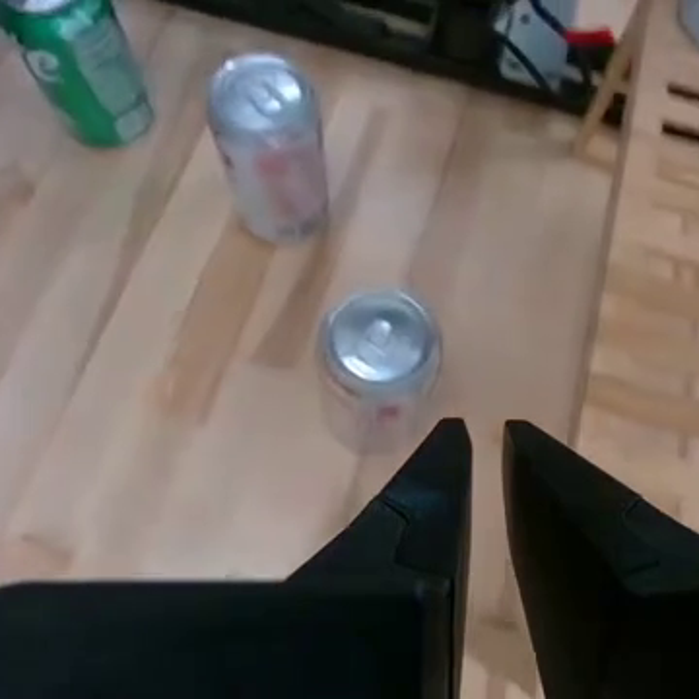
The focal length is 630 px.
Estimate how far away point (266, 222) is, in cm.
42.0
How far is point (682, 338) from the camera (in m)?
0.273
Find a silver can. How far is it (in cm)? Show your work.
Pixel: (379, 342)
Edge pixels: (321, 370), (437, 370)
Apparent size = 437 − 321 = 116 px
Physical size ≈ 5.6 cm
Distance from the camera = focal length × physical size ÷ apparent size = 630 × 5.6 ÷ 116 = 30.4 cm
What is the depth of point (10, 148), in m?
0.456
